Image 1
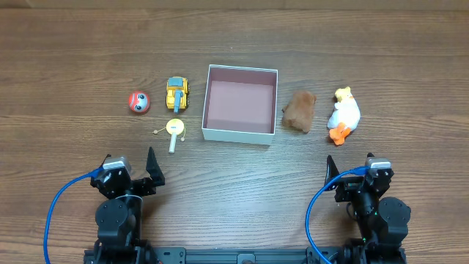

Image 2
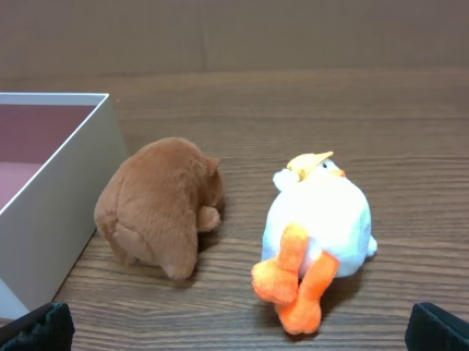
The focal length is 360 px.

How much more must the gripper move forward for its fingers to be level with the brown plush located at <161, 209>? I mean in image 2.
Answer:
6.0 inches
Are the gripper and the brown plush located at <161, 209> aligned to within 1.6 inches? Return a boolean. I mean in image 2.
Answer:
false
